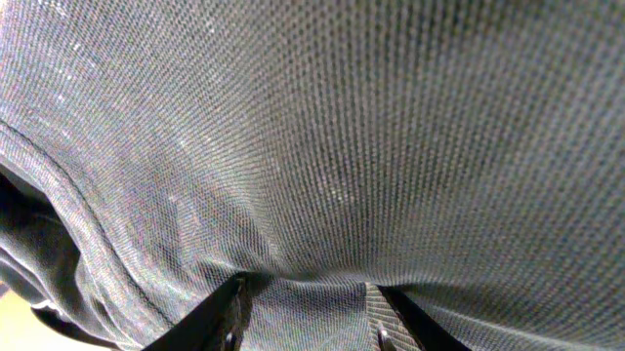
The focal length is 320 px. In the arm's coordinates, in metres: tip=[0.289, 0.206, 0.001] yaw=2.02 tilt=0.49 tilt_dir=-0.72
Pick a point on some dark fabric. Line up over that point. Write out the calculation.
Dark fabric: pixel (333, 145)
Where the gripper would land: (310, 287)
Error right in the image ≈ 0.005 m
Error up in the image ≈ 0.051 m
Image right, in the arm's axes = (cos(yaw), sin(yaw)) = (cos(2.02), sin(2.02)) = (-0.434, 0.901)
Image up, in the arm's axes = (-sin(yaw), cos(yaw)) = (-0.901, -0.434)
Move = error right × image right + error up × image up = 0.005 × (-0.434, 0.901) + 0.051 × (-0.901, -0.434) = (-0.048, -0.018) m
Goal = tip + move = (0.289, 0.206) + (-0.048, -0.018) = (0.241, 0.188) m
Length of the move = √((-0.048)² + (-0.018)²) = 0.051 m
Already lined up (within 0.02 m)? 0.051 ≥ 0.02, so no
